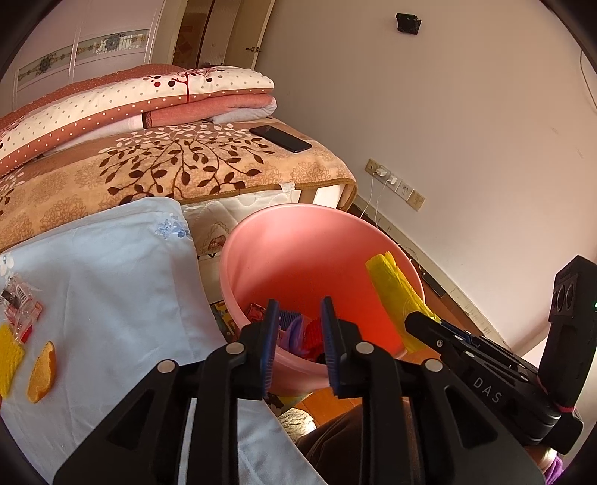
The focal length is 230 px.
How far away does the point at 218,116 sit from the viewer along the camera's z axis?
52.4 cm

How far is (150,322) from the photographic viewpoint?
6.58 inches

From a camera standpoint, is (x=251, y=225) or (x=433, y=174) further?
(x=433, y=174)

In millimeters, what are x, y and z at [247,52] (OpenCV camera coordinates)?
(-573, -2156, 1832)

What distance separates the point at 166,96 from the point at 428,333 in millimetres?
621

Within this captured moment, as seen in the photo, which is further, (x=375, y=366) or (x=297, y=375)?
(x=297, y=375)

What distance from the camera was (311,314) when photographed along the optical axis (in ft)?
1.384

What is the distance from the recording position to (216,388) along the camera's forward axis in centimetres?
5.5

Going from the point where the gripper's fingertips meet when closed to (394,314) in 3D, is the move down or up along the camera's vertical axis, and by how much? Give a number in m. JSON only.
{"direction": "down", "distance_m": 0.024}

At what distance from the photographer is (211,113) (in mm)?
499

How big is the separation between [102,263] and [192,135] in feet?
1.212

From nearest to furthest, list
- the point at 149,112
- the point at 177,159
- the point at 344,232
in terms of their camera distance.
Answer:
the point at 344,232, the point at 177,159, the point at 149,112

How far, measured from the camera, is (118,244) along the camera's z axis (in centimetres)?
20.3

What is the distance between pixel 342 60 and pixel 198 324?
1720 millimetres

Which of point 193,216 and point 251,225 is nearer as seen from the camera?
point 251,225

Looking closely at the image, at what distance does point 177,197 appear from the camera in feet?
1.088

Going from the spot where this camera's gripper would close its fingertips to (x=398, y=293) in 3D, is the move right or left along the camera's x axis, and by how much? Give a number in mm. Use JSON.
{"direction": "right", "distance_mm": 84}

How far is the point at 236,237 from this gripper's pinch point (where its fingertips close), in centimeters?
12.5

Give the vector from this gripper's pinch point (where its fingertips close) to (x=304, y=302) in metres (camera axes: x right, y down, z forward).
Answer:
(0.009, 0.067, 0.276)

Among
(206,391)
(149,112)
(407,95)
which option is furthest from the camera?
(407,95)

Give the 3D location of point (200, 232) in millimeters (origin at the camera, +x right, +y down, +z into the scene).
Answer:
(-196, -27, 427)

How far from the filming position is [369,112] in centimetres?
119.5

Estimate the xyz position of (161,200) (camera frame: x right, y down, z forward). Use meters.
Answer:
(-0.192, -0.063, 0.273)

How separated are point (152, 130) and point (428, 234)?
1299mm

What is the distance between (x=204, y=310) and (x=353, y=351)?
17.1 centimetres

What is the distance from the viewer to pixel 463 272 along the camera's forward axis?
1.006 metres

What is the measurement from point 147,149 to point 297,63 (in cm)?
179.5
